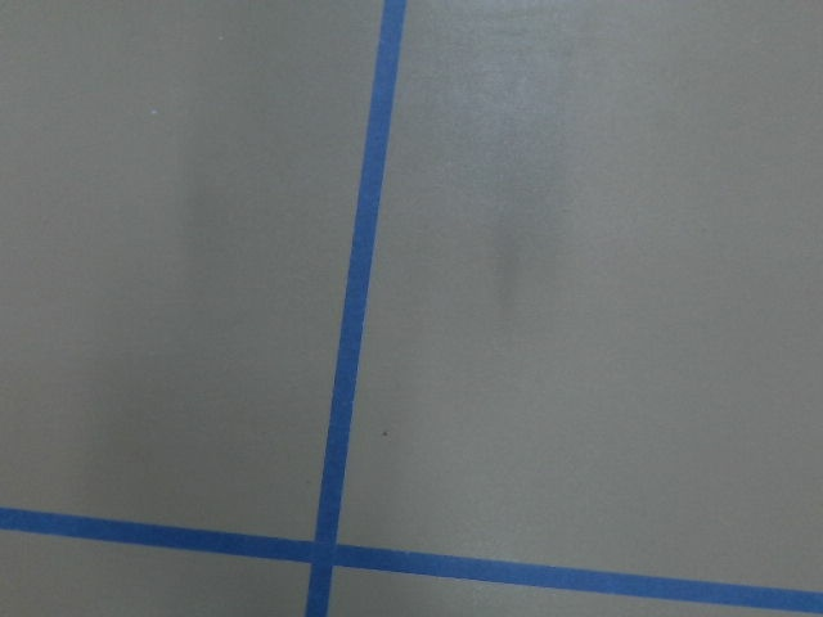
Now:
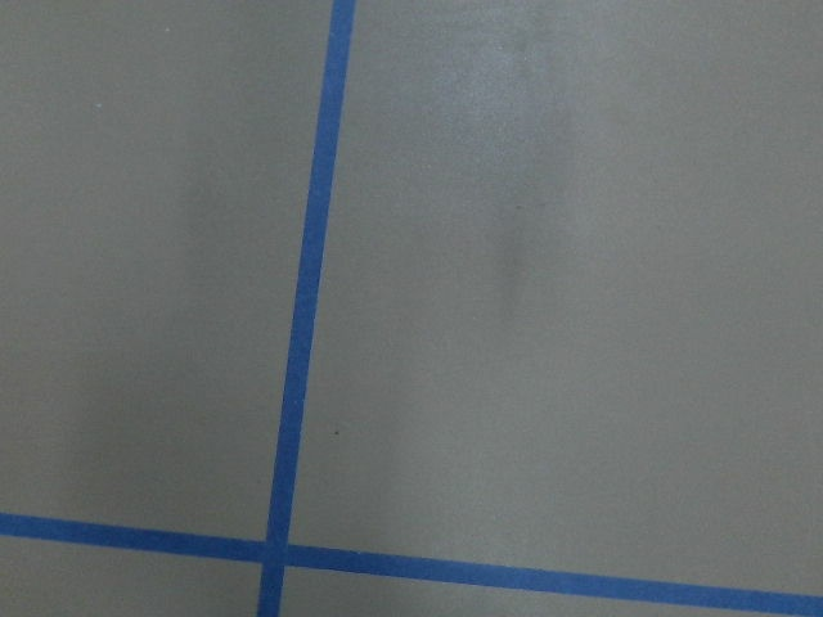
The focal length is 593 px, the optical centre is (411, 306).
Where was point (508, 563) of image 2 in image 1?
[554, 564]
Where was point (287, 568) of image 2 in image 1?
[336, 568]
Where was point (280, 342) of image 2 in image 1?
[330, 344]
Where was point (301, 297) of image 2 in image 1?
[350, 300]
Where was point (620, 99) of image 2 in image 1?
[666, 105]
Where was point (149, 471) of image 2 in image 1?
[200, 471]
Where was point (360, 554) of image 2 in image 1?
[408, 554]
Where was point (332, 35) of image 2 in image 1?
[381, 41]
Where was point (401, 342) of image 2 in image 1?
[449, 345]
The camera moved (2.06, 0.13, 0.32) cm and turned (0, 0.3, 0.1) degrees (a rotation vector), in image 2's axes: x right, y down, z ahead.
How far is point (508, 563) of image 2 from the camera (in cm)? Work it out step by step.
In image 1: (554, 564)
Lens distortion: small
With the camera's turn undone = (554, 564) rotated by (0, -0.3, -0.1) degrees = (551, 563)
Shift in x = 551 - 508 = 43 px
Pixels from centre = 551 - 411 = 140 px
Depth = (focal length * move right - pixels from centre * move ahead) / shift = (593 * 2.06 - 140 * 0.32) / 43 = (1221.58 - 44.8) / 43 = 1176.78 / 43 = 27.4 cm
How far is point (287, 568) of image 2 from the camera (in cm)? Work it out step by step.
In image 1: (336, 568)
Lens distortion: small
With the camera's turn undone = (336, 568) rotated by (0, -0.3, -0.1) degrees = (333, 568)
Shift in x = 333 - 287 = 46 px
Pixels from centre = 333 - 411 = -78 px
Depth = (focal length * move right - pixels from centre * move ahead) / shift = (593 * 2.06 - (-78) * 0.32) / 46 = (1221.58 - (-24.96)) / 46 = 1246.54 / 46 = 27.1 cm
